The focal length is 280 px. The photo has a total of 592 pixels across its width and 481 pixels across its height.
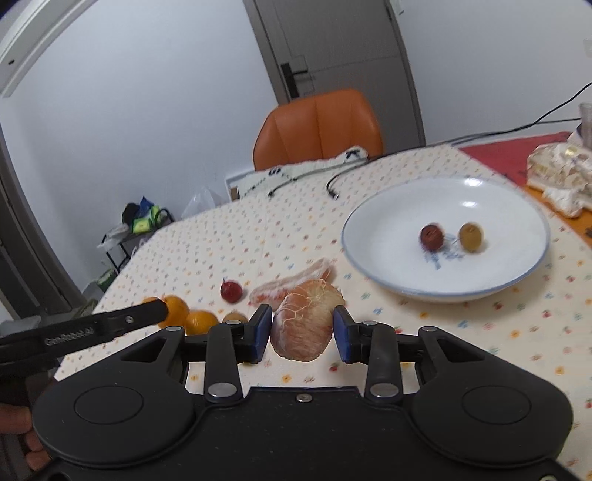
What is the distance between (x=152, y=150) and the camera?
1.652 meters

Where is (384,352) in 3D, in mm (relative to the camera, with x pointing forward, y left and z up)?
(76, -24, -32)

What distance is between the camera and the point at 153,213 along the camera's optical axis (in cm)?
174.2

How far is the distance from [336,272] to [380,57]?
170.7 cm

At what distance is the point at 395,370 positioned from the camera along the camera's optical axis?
0.214 ft

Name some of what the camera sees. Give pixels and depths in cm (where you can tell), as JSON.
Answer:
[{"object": "white plate", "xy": [389, 274]}, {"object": "dark red fruit", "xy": [431, 237], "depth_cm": 24.8}, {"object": "orange chair", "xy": [318, 126], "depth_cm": 93.0}, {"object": "peeled citrus segment", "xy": [304, 323], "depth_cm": 12.2}, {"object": "yellow-brown fruit", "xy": [471, 236], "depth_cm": 22.8}]

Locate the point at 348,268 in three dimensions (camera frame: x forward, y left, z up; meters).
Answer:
(0.287, -0.046, -0.025)

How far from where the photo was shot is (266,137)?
95.7cm

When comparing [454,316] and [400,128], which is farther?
[400,128]

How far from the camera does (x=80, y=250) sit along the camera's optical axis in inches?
79.29

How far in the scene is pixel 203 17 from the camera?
3.982 ft

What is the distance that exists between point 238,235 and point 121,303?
230mm

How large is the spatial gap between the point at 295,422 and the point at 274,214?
43.2 centimetres

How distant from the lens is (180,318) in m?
0.268

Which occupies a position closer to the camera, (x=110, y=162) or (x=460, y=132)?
(x=460, y=132)

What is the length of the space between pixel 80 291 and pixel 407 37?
3.628 metres

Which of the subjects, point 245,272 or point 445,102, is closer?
point 245,272

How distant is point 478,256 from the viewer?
0.229 meters
